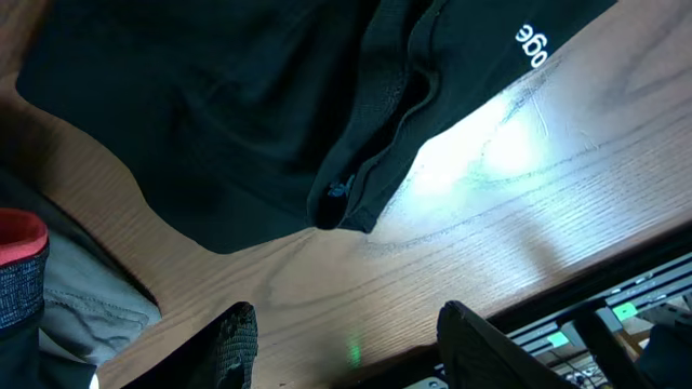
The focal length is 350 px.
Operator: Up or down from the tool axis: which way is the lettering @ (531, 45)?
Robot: up
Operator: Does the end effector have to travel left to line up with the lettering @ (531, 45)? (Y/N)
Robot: N
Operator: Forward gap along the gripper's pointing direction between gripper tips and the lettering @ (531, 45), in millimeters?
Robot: 123 millimeters
